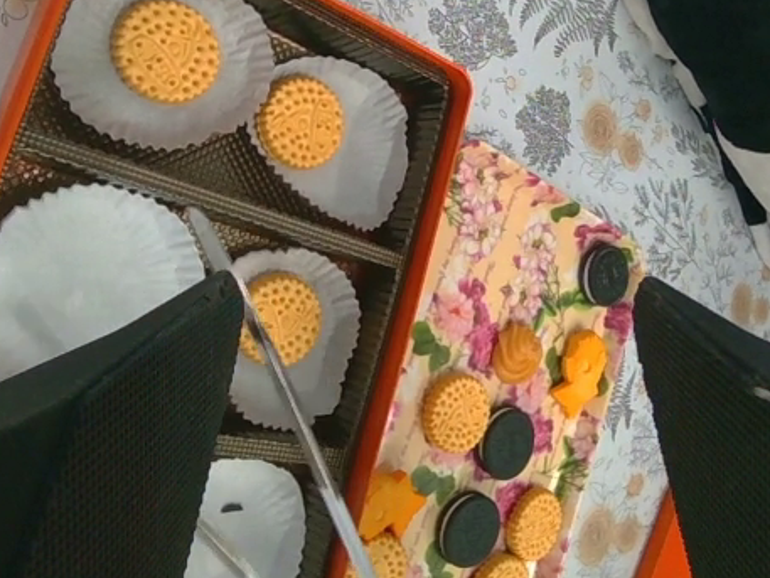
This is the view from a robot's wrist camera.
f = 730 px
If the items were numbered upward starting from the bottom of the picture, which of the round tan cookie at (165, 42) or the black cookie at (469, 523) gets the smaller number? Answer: the black cookie
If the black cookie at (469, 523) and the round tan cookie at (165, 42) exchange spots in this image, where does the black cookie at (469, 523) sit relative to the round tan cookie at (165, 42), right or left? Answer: left
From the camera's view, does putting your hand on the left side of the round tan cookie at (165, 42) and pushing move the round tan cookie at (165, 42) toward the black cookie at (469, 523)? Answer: yes
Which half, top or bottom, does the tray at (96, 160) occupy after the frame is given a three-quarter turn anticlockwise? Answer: top
